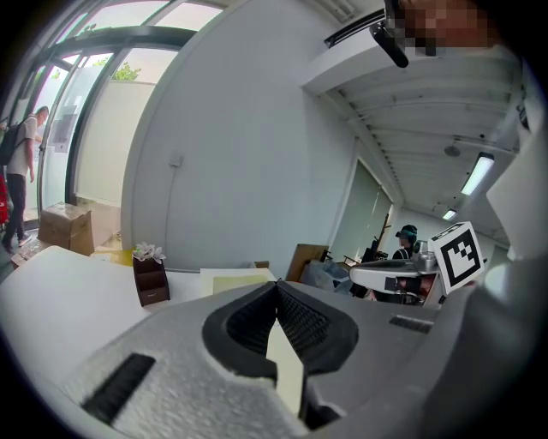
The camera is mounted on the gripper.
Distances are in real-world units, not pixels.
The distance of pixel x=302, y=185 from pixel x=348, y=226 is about 4.9 feet.
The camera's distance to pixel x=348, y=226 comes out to 7.4 feet.
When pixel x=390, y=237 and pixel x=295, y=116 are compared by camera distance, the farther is pixel x=390, y=237.
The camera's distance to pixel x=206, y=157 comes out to 2.8 feet.
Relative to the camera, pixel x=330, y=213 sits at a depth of 5.7 feet.
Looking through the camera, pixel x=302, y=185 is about 4.5 feet away.
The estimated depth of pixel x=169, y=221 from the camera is 2.8 feet.
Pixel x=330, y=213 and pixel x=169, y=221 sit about 6.0 feet from each other.
